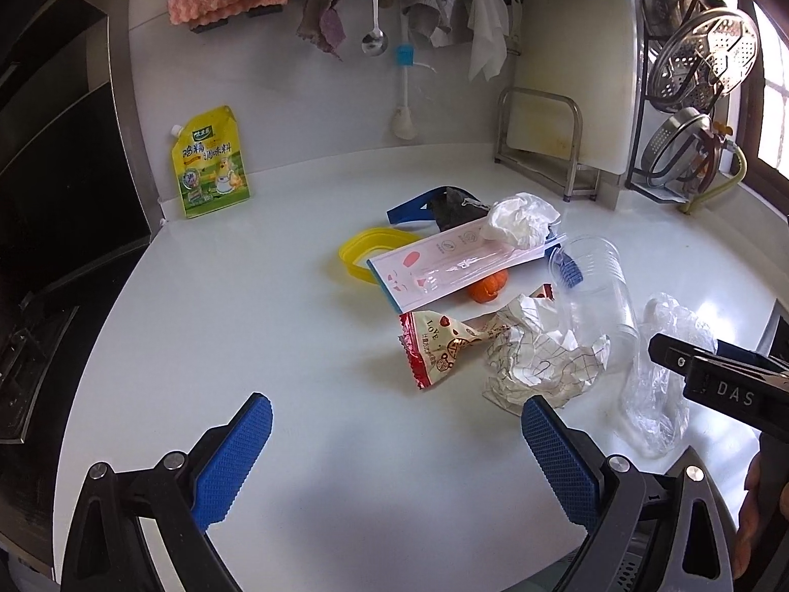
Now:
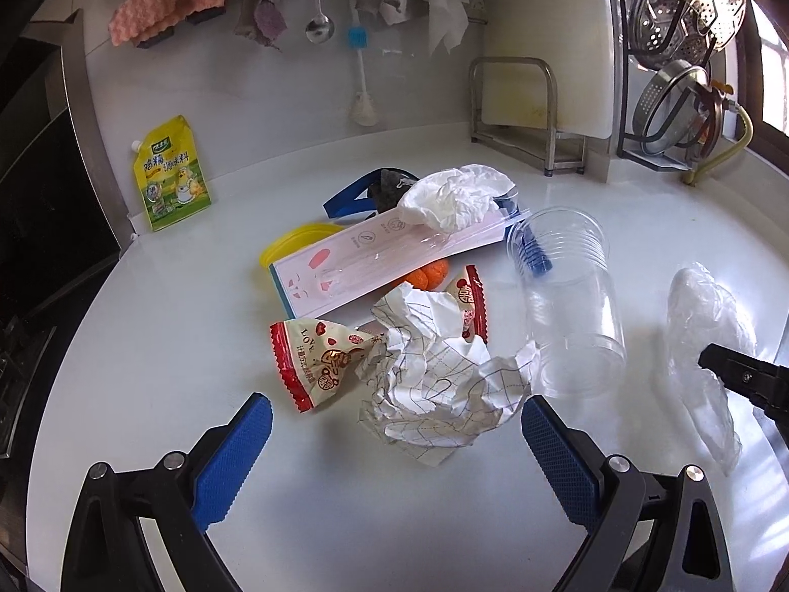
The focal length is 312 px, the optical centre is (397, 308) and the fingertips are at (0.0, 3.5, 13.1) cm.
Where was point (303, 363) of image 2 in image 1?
[425, 348]
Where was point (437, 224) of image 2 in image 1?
[515, 242]
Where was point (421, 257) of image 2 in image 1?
[493, 266]
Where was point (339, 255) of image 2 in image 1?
[429, 258]
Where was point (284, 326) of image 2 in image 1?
[412, 317]
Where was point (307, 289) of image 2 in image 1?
[406, 284]
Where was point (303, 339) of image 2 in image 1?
[428, 328]
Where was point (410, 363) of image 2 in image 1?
[524, 350]
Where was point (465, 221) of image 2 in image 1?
[534, 242]
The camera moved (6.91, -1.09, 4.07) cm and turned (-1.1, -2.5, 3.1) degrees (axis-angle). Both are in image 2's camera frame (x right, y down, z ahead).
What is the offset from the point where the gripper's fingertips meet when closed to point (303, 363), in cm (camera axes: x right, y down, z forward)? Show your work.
Match in image 1: (425, 348)
Lens distortion: small
Corrected for the turn = (425, 348) rotated by (1.1, 2.5, -3.1) degrees = (441, 340)
Disparity in x = 441 - 303 = 138 px
Pixels from centre = 441 - 397 = 44 px
Depth = (focal length * move right - pixels from centre * move ahead) / disparity = (312 * 6.91 - 44 * 4.07) / 138 = (2155.92 - 179.08) / 138 = 1976.84 / 138 = 14.3 cm
Right of the camera ~ -4.5 cm
Down from the camera ~ 2.6 cm
From the fingertips = (right, down, depth) - fingertips = (-4.5, 2.6, 14.3) - (0.0, 3.5, 13.1) = (-4.5, -0.9, 1.2) cm
Is that point where the fingertips would close? maybe
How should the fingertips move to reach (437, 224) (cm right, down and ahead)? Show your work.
Match in image 1: (515, 242)
Lens distortion: too large to triangulate
Depth by eye ~ 16.4 cm
Right of the camera ~ 2.2 cm
Down from the camera ~ -4.6 cm
From the fingertips = (right, down, depth) - fingertips = (2.2, -4.6, 16.4) - (0.0, 3.5, 13.1) = (2.2, -8.1, 3.3) cm
Is that point where the fingertips would close? no
